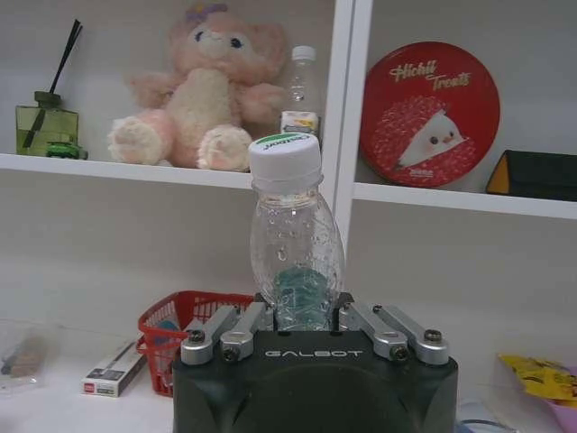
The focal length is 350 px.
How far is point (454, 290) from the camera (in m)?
0.634
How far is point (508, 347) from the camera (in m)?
0.632
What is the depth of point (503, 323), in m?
0.629
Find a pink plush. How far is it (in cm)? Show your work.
Position in the image: (227, 59)
Endpoints: (147, 74), (275, 121)
Size in the image = sqrt((275 - 147)^2 + (121 - 74)^2) = 136 px
Actual size ≈ 21.4 cm
Distance from the camera = focal length * actual size / size in the image = 350 * 21.4 / 136 = 55.1 cm
